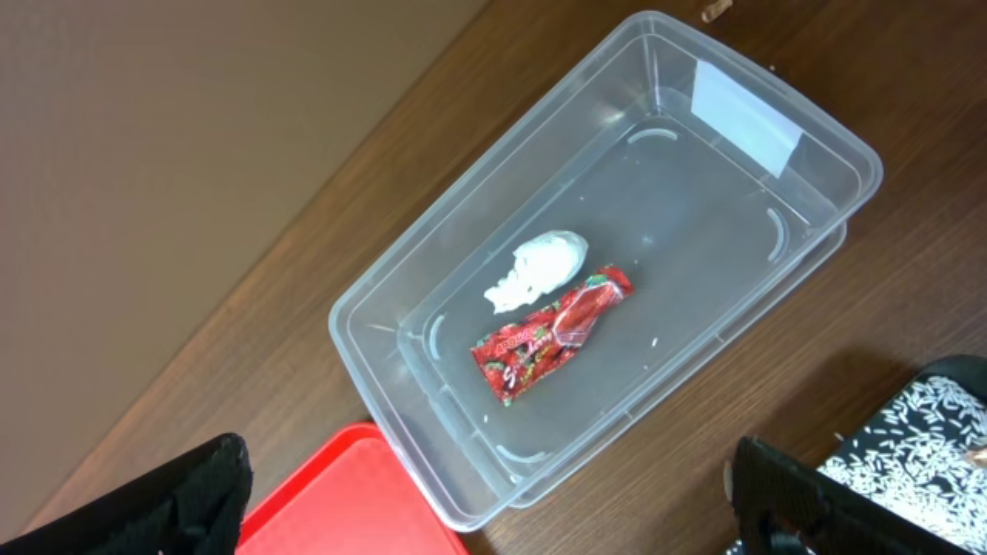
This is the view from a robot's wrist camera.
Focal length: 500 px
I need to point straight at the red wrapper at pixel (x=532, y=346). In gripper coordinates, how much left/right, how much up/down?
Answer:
right 33 mm, down 143 mm
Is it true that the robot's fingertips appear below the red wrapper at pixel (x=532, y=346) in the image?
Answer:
yes
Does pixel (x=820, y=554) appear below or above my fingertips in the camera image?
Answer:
below
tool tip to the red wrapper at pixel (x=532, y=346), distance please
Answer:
302 mm
